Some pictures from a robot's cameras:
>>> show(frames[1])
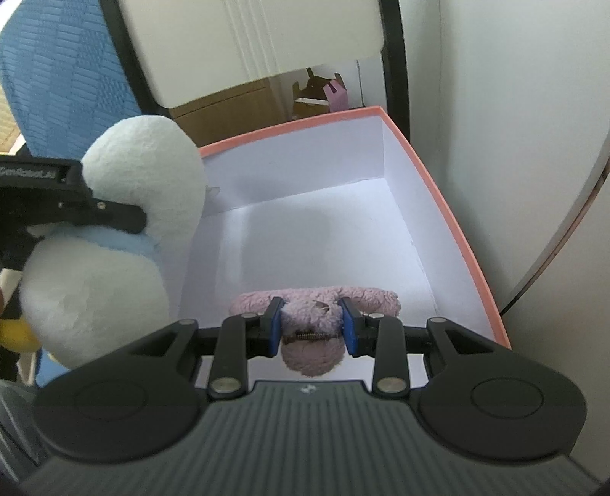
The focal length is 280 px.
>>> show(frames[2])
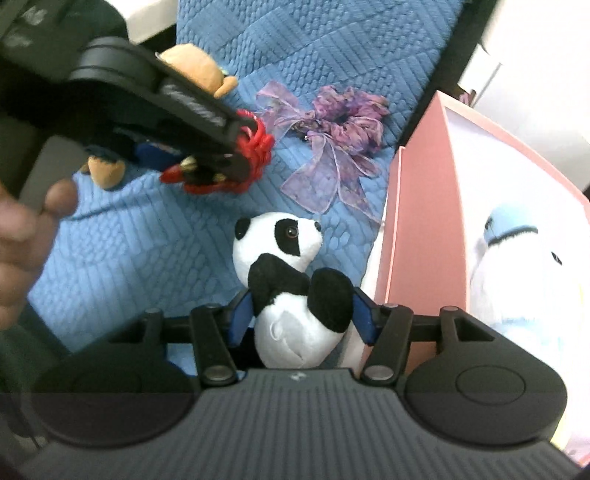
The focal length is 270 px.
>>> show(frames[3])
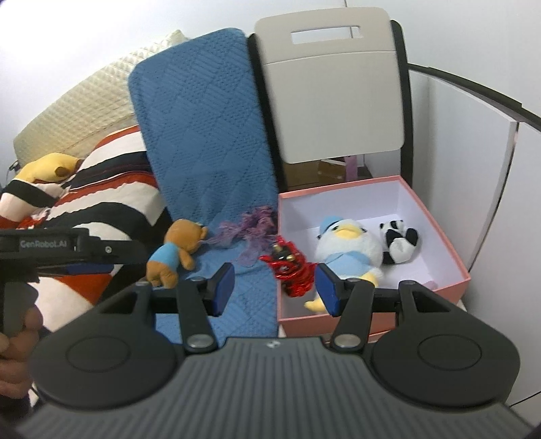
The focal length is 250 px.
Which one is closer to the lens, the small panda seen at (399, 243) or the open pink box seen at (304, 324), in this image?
The open pink box.
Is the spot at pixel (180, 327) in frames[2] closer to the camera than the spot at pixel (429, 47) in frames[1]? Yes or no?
Yes.
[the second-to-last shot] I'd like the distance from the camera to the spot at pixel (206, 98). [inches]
4.0 inches.
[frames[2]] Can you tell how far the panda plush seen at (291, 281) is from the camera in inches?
4.9 inches.
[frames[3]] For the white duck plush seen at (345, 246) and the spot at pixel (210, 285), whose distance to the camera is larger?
The white duck plush seen at (345, 246).
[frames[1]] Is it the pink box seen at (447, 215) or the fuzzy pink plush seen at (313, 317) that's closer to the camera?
The fuzzy pink plush.
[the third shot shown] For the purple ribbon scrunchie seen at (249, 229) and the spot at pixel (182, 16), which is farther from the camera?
The spot at pixel (182, 16).
